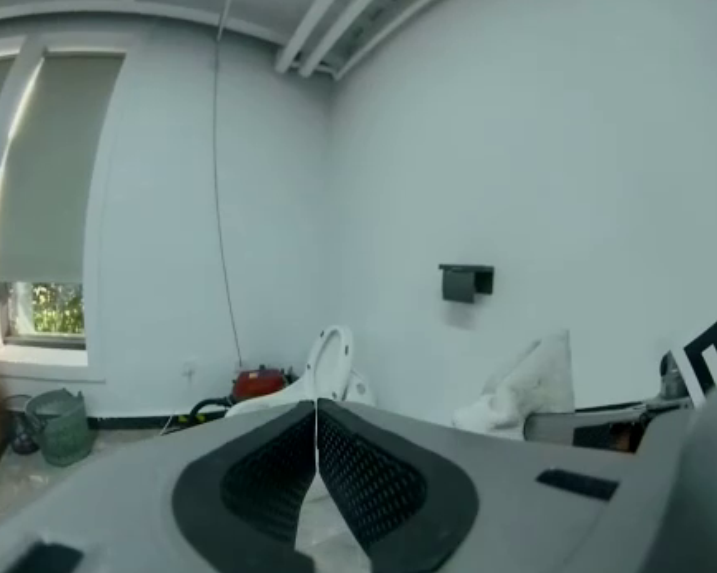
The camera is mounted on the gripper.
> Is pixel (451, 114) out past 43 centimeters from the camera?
yes
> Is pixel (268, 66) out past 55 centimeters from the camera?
yes
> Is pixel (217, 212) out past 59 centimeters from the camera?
yes
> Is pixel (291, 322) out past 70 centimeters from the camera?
yes
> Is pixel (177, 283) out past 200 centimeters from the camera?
no
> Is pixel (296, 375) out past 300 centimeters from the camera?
no
